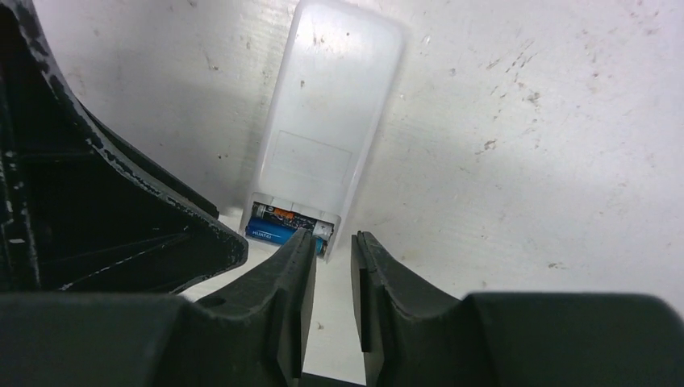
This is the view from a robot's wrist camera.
How far sideways must you move the gripper to be aligned with the blue battery @ (262, 230)?

Left 3.9 cm.

How far across, left or right, is the dark battery @ (281, 217) from the jaws?

Left 2.8 cm.

From the tips of the fingers, how far forward along the approach axis is the dark battery @ (281, 217)?

3.0 cm.

What's the approach-axis offset to the blue battery @ (262, 230) from the fingertips?

2.5 cm.

